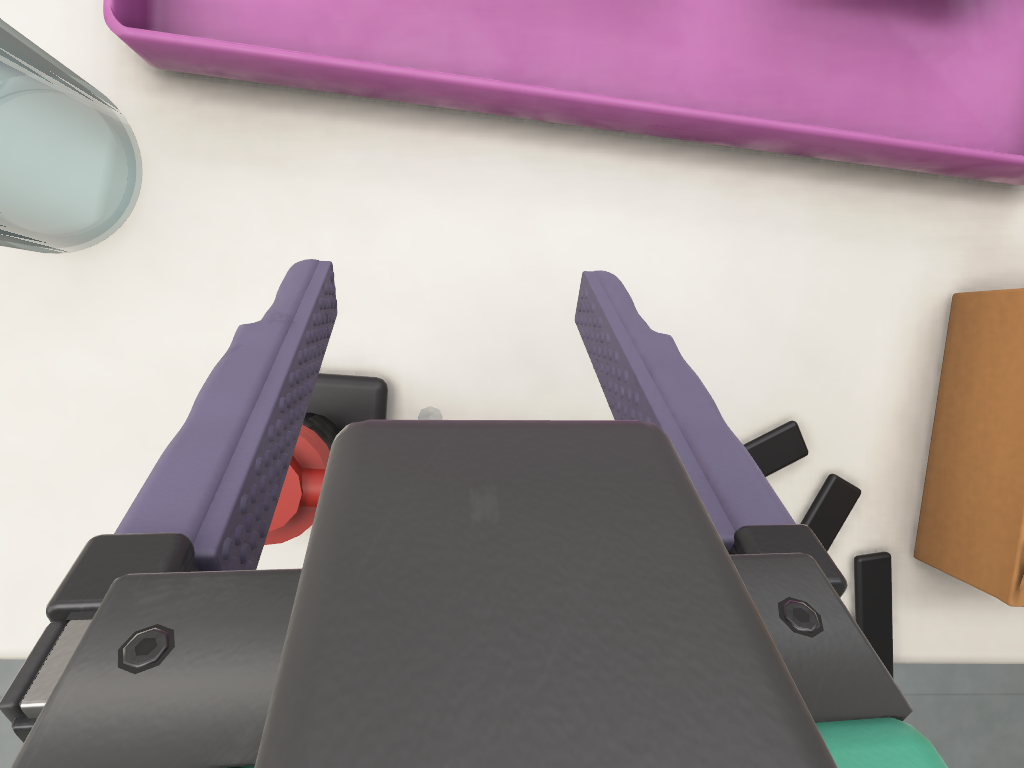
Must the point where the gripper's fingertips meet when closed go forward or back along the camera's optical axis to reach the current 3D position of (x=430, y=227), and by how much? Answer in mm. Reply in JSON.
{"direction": "forward", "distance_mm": 134}

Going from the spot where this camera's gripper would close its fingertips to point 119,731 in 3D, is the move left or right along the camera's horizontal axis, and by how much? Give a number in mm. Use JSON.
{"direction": "left", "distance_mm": 18}

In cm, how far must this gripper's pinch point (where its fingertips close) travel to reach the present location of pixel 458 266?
14.3

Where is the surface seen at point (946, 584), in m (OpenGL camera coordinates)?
(0.281, -0.130, -0.362)

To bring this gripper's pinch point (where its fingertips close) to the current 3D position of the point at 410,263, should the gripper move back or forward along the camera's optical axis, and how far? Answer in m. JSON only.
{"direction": "forward", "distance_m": 0.135}

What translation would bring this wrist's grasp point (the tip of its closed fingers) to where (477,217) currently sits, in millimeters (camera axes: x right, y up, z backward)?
(-3, 63, -137)

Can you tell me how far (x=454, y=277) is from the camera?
30.4cm

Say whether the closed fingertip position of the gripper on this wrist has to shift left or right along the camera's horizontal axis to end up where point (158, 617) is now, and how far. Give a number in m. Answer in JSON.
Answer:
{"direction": "left", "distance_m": 0.020}

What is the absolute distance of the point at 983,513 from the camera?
313mm

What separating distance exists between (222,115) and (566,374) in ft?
0.73

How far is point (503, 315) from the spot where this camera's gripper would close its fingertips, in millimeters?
144

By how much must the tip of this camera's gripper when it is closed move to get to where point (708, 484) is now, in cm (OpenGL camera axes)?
(4.8, -4.4, 7.2)

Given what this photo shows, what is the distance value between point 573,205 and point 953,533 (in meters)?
0.29

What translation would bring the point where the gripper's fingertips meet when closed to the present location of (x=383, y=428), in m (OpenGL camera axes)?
(0.004, -0.031, 0.117)

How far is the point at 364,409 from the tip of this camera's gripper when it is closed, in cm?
14.6

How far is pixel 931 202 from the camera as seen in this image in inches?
13.18

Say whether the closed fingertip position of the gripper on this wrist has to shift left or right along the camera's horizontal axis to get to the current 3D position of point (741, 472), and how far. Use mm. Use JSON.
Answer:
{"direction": "right", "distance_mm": 55}

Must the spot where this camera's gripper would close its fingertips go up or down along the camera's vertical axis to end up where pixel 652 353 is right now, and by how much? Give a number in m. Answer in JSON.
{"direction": "down", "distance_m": 0.020}

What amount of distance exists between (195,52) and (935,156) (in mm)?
373

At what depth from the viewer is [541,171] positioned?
11.98 inches
